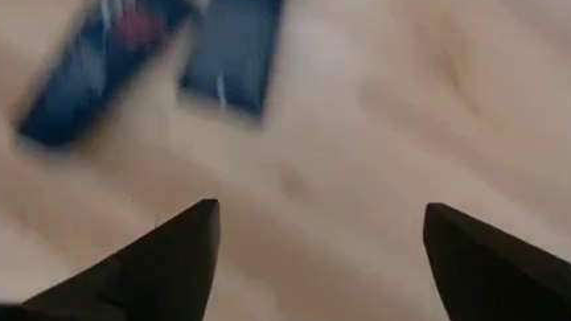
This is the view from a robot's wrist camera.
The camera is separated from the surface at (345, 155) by 21.3 centimetres.
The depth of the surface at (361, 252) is 21.9 centimetres.
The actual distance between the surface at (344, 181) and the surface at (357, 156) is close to 1.4 centimetres.
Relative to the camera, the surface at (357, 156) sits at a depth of 21.3 centimetres.
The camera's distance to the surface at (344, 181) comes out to 21.5 centimetres.
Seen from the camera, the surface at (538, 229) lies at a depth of 21.1 centimetres.
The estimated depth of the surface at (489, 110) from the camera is 20.5 centimetres.
